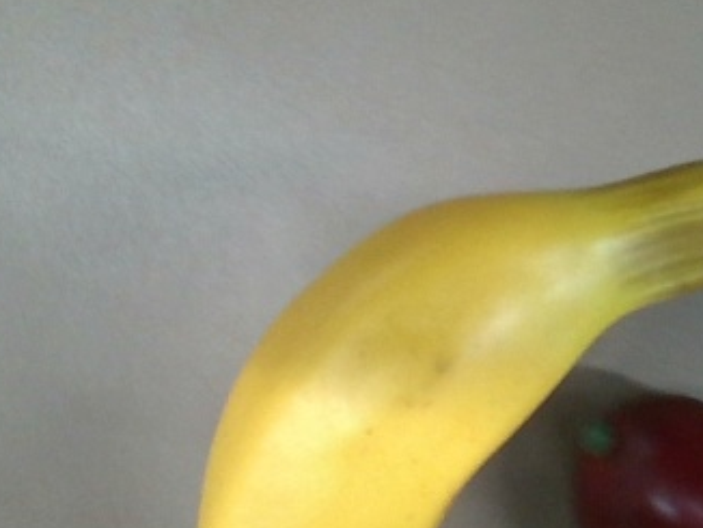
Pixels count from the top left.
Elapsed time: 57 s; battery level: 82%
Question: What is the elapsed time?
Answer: 57 s

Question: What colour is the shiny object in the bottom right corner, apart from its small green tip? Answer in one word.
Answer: Red

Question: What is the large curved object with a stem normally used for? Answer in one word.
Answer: Eating

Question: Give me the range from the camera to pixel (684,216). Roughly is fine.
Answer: 12 centimeters

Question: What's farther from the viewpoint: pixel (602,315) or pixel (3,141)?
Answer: pixel (3,141)

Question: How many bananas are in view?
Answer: Just one

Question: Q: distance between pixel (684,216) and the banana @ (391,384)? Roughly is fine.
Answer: 5 centimeters

